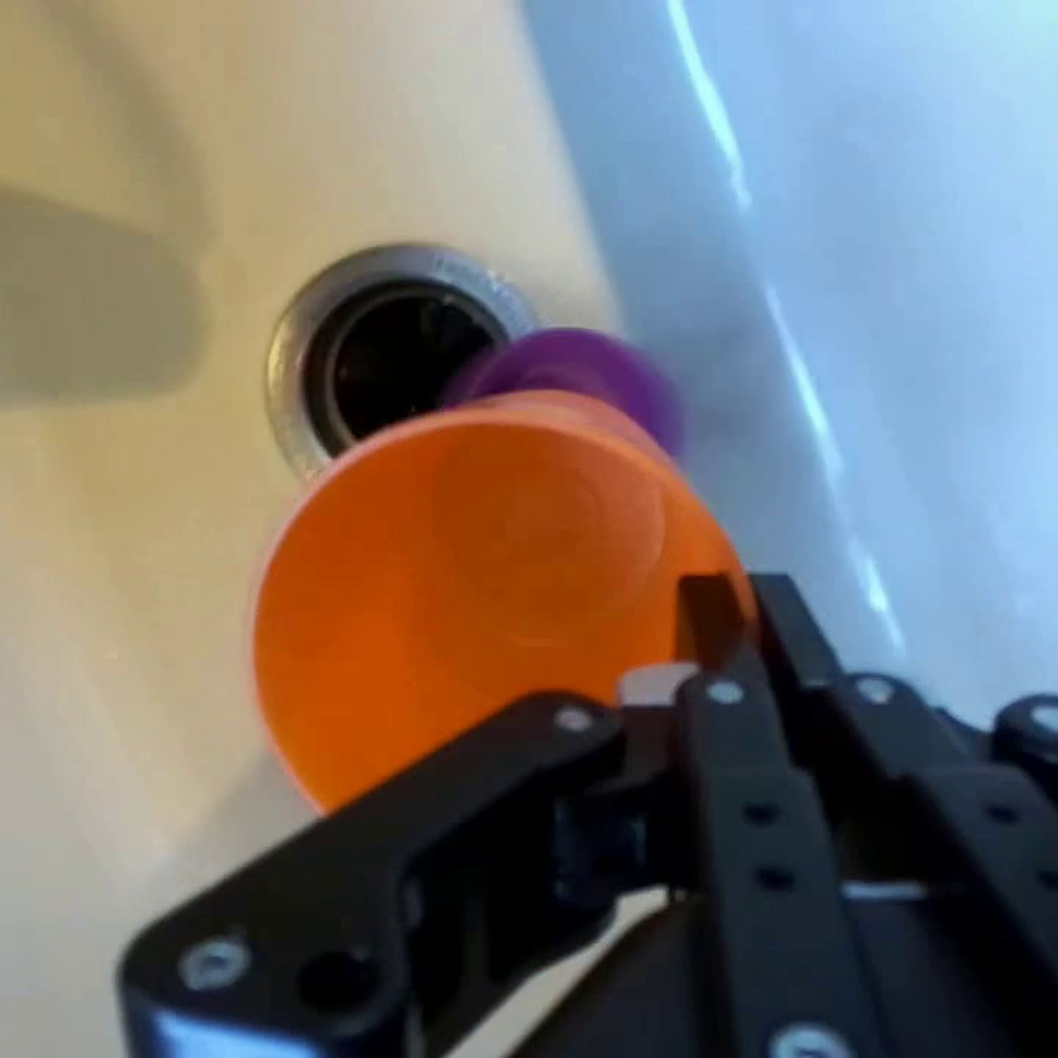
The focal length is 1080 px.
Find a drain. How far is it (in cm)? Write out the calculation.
Location: (407, 306)
Opposite edges: (268, 397), (497, 276)
Size in the image = sqrt((497 - 268)^2 + (397 - 276)^2) = 259 px
True size: about 10.4 cm
Distance = focal length * true size / size in the image = 1080 * 10.4 / 259 = 43.4 cm
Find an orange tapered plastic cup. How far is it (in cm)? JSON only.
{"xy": [492, 541], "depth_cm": 21.2}
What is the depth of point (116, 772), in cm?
43.3
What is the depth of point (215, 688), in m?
0.448
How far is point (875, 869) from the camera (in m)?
0.110
